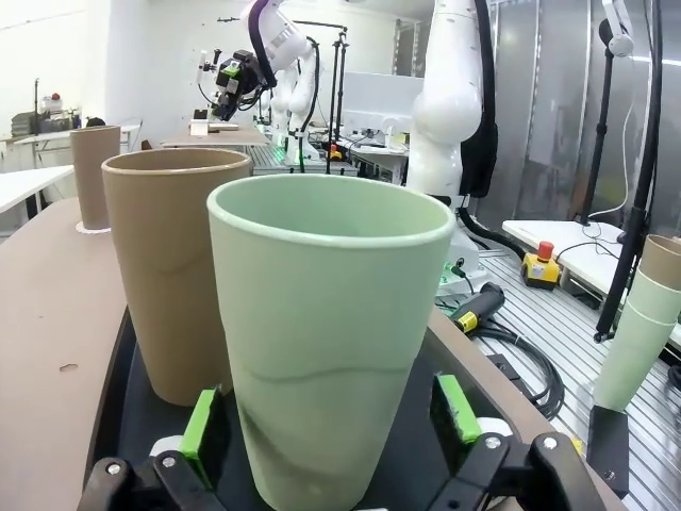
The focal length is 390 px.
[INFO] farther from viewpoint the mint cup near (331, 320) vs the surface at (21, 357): the surface at (21, 357)
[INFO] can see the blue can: false
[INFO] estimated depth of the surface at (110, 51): 314.5 cm
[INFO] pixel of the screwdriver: no screwdriver in this image
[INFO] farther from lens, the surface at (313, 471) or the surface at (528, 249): the surface at (528, 249)
